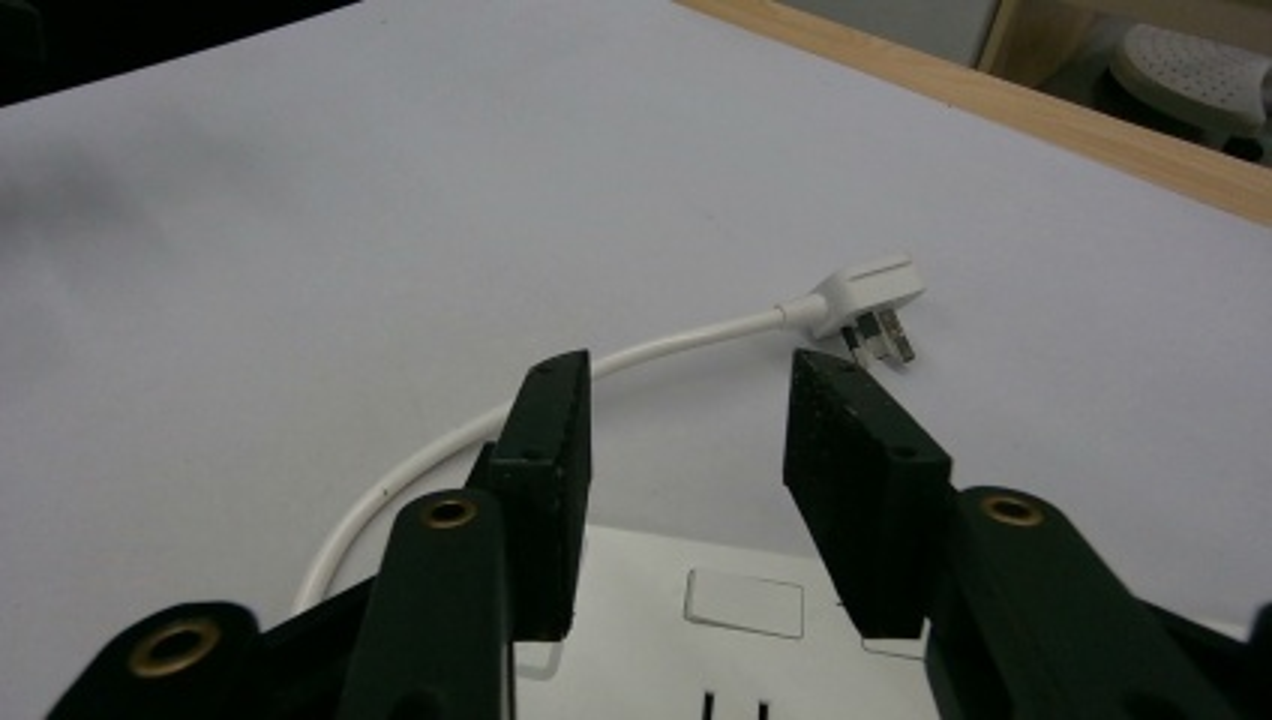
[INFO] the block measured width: 0.012 metres
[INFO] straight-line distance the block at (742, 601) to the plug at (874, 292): 0.120 metres
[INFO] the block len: 0.030 metres
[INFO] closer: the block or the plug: the block
